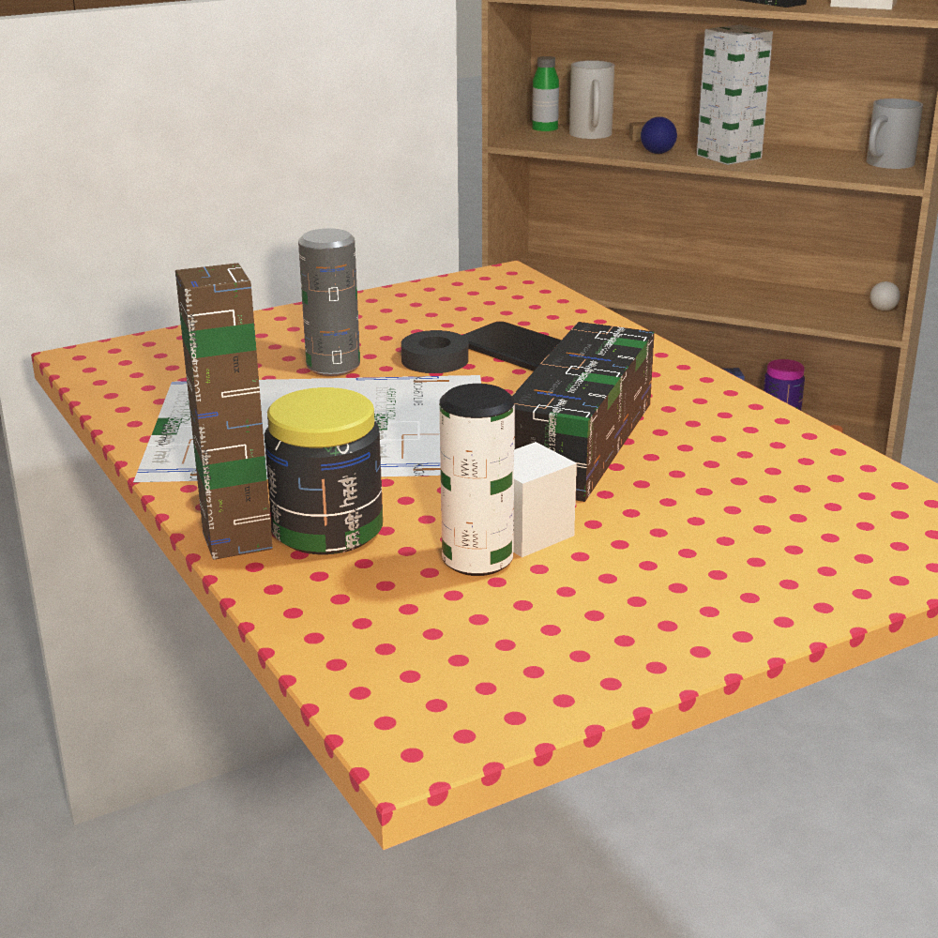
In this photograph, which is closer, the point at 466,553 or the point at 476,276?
the point at 466,553

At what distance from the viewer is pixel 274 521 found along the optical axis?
105.8 cm

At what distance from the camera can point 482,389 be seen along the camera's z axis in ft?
3.26

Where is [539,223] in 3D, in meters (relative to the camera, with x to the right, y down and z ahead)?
(0.125, -0.434, 2.480)

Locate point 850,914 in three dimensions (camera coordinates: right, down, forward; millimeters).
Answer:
(468, 546, 1719)

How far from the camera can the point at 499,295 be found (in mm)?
1556

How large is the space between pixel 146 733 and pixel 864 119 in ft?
4.65

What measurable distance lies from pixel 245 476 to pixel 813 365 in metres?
1.57

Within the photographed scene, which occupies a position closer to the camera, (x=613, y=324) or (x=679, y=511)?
(x=679, y=511)

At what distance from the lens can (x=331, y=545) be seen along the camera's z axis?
3.422 ft

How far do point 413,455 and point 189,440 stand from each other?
20.0cm

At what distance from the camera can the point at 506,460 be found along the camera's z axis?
0.99 meters

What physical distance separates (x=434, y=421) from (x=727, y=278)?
124.4cm

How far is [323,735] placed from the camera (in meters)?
0.86

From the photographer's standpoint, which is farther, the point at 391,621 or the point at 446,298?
the point at 446,298

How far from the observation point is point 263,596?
3.286 ft

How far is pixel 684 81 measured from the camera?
2272 millimetres
